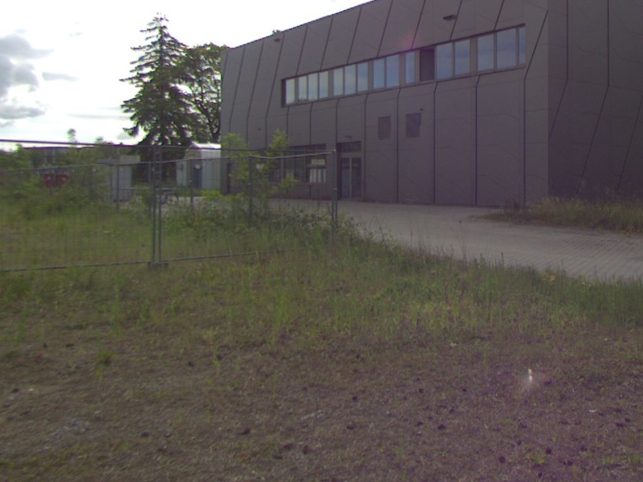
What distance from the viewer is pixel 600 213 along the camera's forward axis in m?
18.2

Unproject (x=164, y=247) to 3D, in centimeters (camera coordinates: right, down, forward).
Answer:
(-281, 8, 1328)

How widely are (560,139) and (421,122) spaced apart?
778 cm

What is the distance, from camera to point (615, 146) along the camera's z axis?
26.7m

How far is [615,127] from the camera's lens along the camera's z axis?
26.7m

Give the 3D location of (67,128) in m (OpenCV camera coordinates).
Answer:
(-11.70, -5.15, 34.05)

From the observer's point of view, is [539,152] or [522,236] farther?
[539,152]

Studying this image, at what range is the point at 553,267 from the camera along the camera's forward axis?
34.9 feet

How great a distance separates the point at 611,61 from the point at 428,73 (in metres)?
10.7

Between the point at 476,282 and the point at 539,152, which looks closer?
the point at 476,282

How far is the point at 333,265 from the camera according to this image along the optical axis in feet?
34.7

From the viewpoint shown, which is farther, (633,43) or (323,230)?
(633,43)

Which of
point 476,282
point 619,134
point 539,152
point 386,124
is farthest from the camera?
point 386,124

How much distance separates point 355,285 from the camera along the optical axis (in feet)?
30.1

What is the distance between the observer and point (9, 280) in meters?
9.68

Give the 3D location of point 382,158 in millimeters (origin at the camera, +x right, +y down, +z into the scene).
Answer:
(2990, -3896, 33459)

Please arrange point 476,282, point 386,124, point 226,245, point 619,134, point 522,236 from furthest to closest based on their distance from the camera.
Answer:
point 386,124 > point 619,134 > point 522,236 > point 226,245 > point 476,282

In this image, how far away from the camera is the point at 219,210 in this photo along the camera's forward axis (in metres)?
17.2

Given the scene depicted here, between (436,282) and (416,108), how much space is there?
23.1 metres

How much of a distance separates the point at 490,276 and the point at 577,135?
18.6 meters

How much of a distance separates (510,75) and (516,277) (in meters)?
19.3

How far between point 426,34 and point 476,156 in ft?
21.0

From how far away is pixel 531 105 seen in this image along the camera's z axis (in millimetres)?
25210
